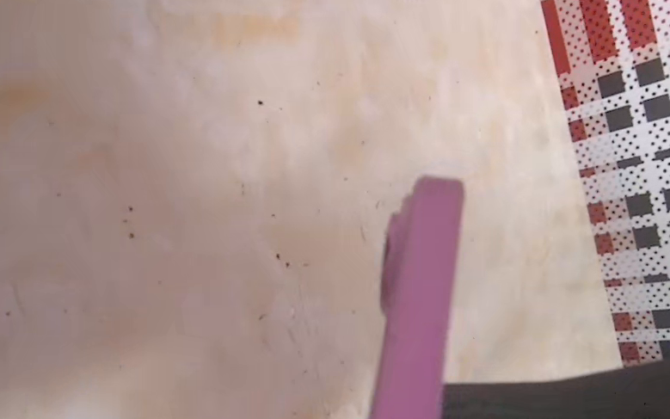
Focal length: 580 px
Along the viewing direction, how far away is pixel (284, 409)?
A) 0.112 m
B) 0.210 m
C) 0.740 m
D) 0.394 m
B) 0.210 m
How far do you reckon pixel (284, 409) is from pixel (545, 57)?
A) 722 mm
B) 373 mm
B) 373 mm
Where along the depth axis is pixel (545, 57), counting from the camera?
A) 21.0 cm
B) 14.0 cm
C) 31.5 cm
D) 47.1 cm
D) 47.1 cm
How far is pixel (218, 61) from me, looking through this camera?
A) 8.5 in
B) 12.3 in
A) 8.5 in
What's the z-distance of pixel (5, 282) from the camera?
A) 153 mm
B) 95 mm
A) 153 mm
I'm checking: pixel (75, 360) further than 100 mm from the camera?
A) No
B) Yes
B) Yes
